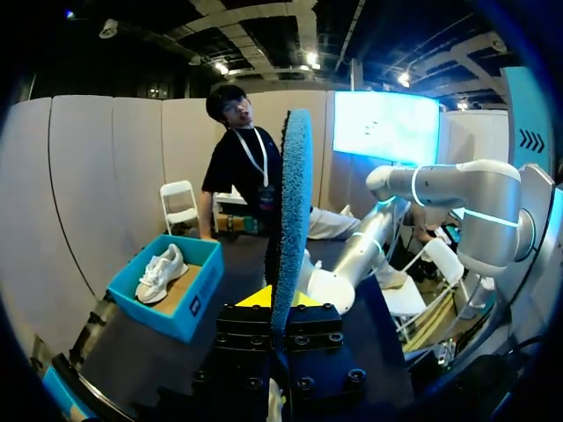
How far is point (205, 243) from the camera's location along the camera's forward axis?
686mm

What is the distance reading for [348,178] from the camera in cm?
191.3

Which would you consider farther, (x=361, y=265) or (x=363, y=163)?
(x=363, y=163)

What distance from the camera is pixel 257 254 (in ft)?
2.813

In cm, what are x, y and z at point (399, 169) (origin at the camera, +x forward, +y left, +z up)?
(40.8, -31.5, 12.1)

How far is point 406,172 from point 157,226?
2.460 m

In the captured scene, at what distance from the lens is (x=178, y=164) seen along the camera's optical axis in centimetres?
206.5

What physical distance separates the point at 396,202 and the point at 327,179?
1.676 metres

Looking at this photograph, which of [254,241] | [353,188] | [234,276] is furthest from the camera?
[353,188]

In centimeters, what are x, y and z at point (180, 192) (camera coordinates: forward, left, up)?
(219.4, 130.8, 29.3)

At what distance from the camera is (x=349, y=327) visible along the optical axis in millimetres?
486

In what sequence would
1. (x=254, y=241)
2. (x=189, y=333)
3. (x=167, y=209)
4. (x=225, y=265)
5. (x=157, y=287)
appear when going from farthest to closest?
(x=167, y=209) > (x=254, y=241) > (x=225, y=265) > (x=157, y=287) > (x=189, y=333)

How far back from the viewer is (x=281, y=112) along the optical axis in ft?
6.435

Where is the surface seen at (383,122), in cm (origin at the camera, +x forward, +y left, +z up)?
(131.2, -90.7, 81.7)

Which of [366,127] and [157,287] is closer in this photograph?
[157,287]

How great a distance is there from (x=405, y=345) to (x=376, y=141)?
5.762 ft

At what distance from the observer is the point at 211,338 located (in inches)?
17.24

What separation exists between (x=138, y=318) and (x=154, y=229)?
74.02 inches

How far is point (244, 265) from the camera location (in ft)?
2.539

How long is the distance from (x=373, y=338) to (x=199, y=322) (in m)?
0.551

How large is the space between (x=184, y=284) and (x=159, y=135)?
2.002m

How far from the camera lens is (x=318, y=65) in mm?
4161

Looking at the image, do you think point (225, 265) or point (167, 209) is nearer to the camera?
point (225, 265)
